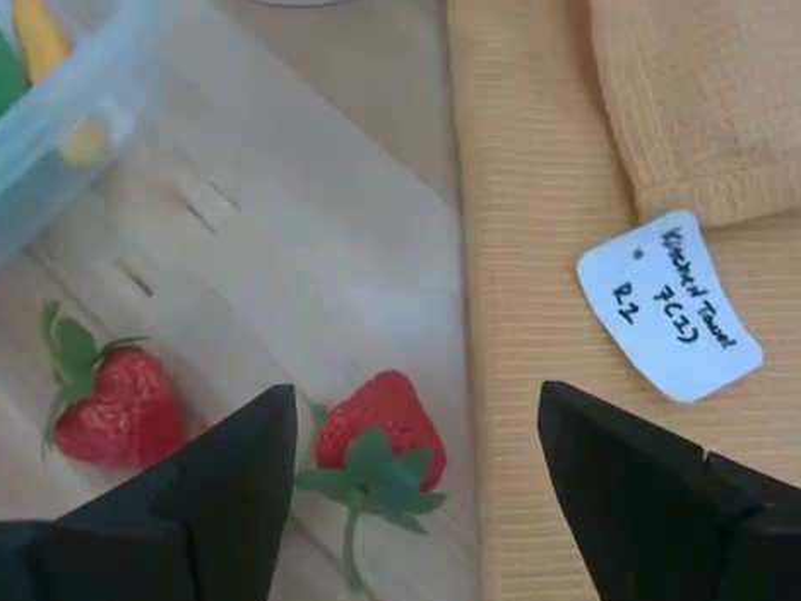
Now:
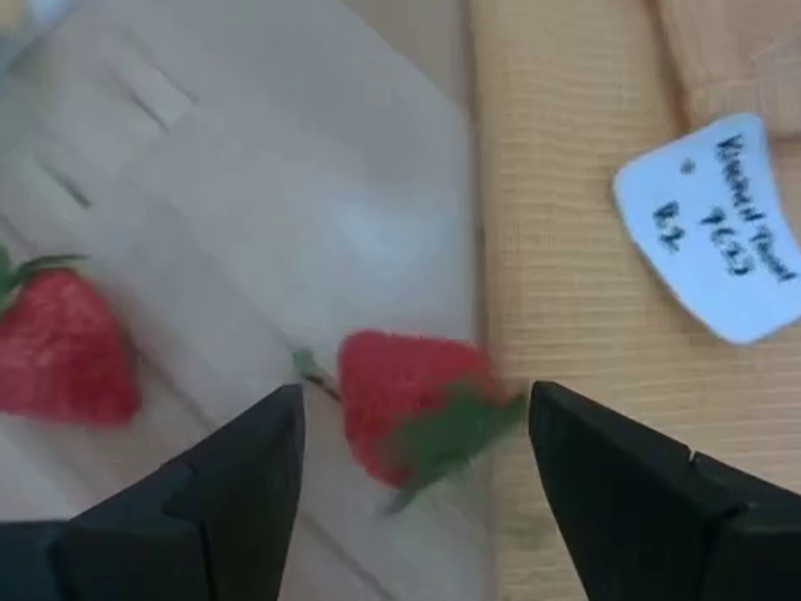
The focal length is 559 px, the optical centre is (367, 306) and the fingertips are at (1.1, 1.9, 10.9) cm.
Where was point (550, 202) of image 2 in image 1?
[524, 283]
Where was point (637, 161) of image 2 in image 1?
[596, 249]
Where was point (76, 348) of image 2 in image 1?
[144, 412]
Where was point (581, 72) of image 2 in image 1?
[547, 176]
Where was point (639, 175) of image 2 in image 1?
[598, 260]
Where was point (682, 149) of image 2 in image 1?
[633, 239]
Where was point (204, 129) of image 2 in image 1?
[244, 228]
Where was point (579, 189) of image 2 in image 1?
[549, 271]
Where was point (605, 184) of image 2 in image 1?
[570, 267]
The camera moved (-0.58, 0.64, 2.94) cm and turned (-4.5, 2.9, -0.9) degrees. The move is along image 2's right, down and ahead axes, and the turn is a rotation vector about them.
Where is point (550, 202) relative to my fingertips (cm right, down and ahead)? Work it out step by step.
In image 1: (524, 283)
Lens distortion: small
Corrected for the turn = (524, 283) rotated by (4.5, -2.9, 0.9) degrees = (495, 242)
Disparity in x = 495 - 550 = -55 px
Pixels from centre = 495 - 367 = 128 px
Depth = (focal length * move right - pixels from centre * move ahead) / disparity = (559 * (-0.58) - 128 * 2.94) / (-55) = (-324.22 - 376.32) / (-55) = -700.54 / (-55) = 12.7 cm
Right of the camera = (x - centre x) * depth / focal length = (550 - 367) * 12.7 / 559 = 4.2 cm
Down from the camera = (y - centre y) * depth / focal length = (202 - 306) * 12.7 / 559 = -2.4 cm
From the fingertips = (right, down, depth) - fingertips = (4.2, -2.4, 12.7) - (1.1, 1.9, 10.9) = (3.1, -4.3, 1.8) cm
Would the fingertips close on that exact spot? no
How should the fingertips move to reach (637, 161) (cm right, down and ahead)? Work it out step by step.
In image 1: (596, 249)
Lens distortion: small
Corrected for the turn = (596, 249) rotated by (4.5, -2.9, 0.9) degrees = (567, 209)
Disparity in x = 567 - 637 = -70 px
Pixels from centre = 567 - 367 = 200 px
Depth = (focal length * move right - pixels from centre * move ahead) / disparity = (559 * (-0.58) - 200 * 2.94) / (-70) = (-324.22 - 588) / (-70) = -912.22 / (-70) = 13.0 cm
Right of the camera = (x - centre x) * depth / focal length = (637 - 367) * 13.0 / 559 = 6.3 cm
Down from the camera = (y - centre y) * depth / focal length = (161 - 306) * 13.0 / 559 = -3.4 cm
From the fingertips = (right, down, depth) - fingertips = (6.3, -3.4, 13.0) - (1.1, 1.9, 10.9) = (5.2, -5.3, 2.1) cm
Would the fingertips close on that exact spot? no
